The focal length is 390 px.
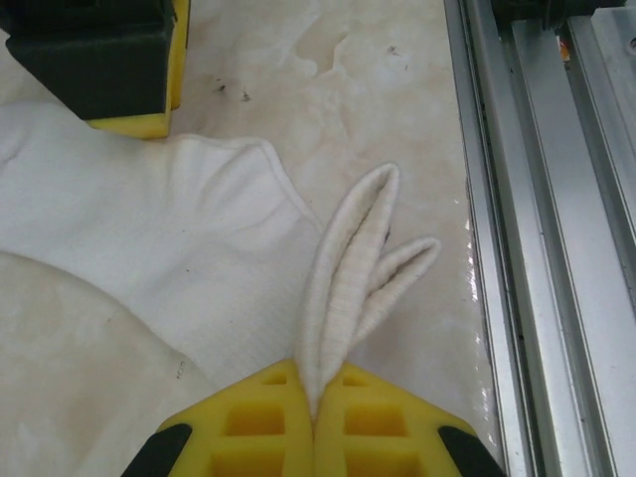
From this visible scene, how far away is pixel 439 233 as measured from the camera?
176 mm

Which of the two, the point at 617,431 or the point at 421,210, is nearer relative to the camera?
the point at 617,431

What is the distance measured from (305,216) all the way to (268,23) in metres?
0.136

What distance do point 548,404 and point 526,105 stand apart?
5.61 inches

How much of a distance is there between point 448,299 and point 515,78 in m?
0.129

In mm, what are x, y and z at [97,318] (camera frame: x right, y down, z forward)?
(-97, 35, 176)

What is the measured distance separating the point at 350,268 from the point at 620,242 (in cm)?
14.2

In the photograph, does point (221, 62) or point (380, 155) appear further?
point (221, 62)

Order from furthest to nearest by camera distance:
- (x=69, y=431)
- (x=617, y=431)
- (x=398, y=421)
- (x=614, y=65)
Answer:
(x=614, y=65), (x=69, y=431), (x=617, y=431), (x=398, y=421)

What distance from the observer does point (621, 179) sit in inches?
6.95

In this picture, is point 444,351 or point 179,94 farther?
point 179,94

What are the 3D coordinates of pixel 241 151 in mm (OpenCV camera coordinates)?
(-36, -47, 204)

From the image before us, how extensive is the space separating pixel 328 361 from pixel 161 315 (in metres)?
0.114

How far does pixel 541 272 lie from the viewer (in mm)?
164

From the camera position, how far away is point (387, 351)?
158mm

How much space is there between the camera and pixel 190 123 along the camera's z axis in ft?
0.705

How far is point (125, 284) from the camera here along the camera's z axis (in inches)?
7.14

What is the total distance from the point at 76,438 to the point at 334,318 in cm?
13.7

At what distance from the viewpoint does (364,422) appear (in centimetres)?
7.2

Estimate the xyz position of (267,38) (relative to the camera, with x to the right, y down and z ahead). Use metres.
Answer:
(-0.026, -0.123, 0.234)

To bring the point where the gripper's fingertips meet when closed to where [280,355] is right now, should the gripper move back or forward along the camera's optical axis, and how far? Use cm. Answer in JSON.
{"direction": "forward", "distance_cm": 6.8}

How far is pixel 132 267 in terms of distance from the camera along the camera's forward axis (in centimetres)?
18.4

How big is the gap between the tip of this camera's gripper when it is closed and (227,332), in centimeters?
8.3

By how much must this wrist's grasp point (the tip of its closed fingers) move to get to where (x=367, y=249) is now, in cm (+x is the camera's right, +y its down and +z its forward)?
(1.3, -3.2, 0.5)

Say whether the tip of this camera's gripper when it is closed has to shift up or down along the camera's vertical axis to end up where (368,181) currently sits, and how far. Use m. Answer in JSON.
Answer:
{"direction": "up", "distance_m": 0.050}

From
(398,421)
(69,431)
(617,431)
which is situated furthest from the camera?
(69,431)

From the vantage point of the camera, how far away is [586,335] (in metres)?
0.152
